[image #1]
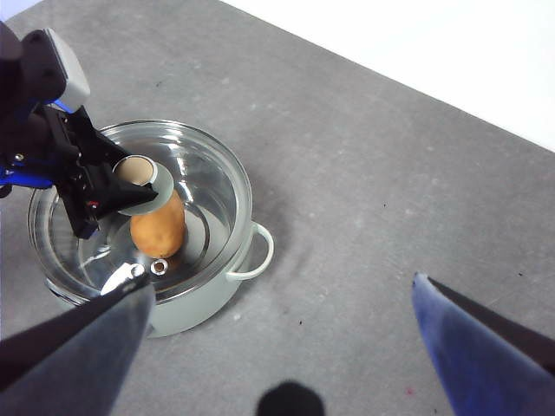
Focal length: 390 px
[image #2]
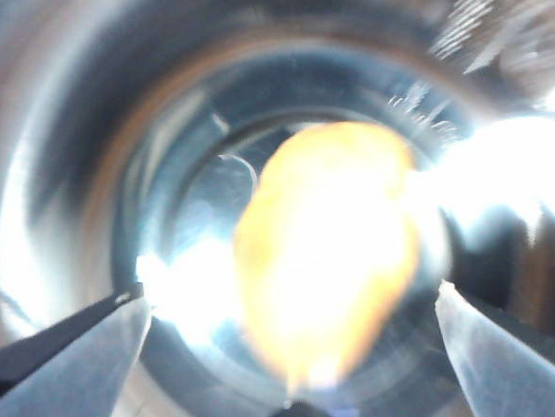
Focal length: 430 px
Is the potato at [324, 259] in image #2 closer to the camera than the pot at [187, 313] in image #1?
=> yes
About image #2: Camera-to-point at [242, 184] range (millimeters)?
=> approx. 192 millimetres
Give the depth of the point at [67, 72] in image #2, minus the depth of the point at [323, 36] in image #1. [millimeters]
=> -651 millimetres
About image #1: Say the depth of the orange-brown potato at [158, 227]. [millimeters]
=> approx. 454 millimetres
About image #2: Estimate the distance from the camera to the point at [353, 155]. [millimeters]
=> approx. 133 millimetres
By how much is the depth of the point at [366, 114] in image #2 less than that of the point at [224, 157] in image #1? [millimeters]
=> 289 millimetres
